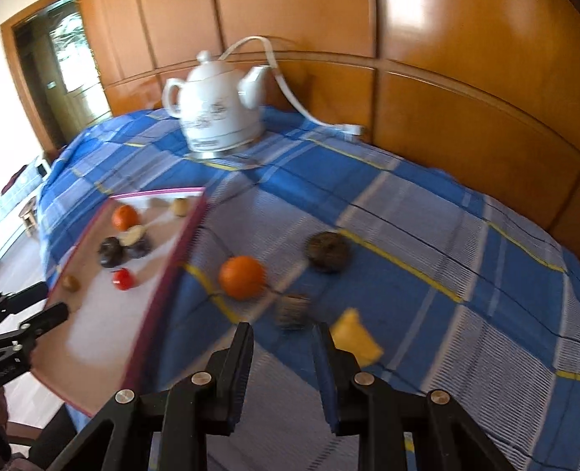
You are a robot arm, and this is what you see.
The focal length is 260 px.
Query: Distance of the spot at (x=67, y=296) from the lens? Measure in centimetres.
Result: 25.0 centimeters
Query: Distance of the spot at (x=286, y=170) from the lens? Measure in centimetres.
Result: 37.5 centimeters
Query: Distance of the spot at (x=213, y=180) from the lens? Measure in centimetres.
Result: 38.4 centimeters
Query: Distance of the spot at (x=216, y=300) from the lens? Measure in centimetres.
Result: 23.7 centimeters
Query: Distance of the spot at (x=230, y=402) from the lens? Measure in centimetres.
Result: 6.5 centimeters
